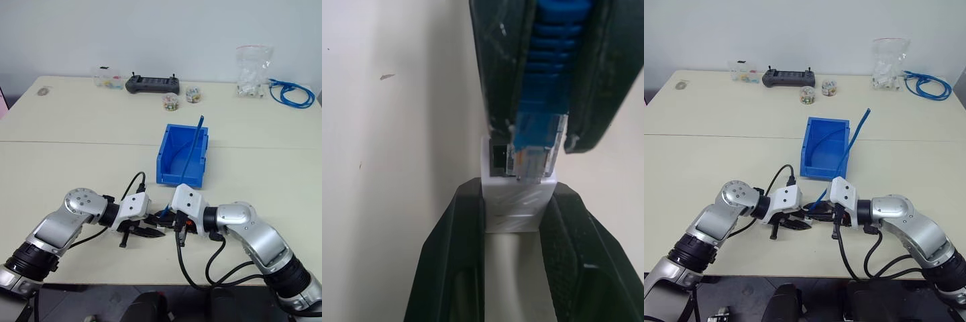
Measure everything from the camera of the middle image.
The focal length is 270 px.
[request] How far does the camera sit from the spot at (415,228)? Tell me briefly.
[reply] 9.4 centimetres or so.
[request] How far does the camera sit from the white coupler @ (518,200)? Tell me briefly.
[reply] 7.8 centimetres or so.
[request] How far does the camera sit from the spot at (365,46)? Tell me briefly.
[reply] 13.3 centimetres or so.
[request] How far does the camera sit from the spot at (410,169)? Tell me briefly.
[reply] 10.4 centimetres or so.
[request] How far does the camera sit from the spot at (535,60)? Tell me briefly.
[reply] 5.1 centimetres or so.
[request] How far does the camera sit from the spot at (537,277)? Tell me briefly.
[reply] 8.4 centimetres or so.
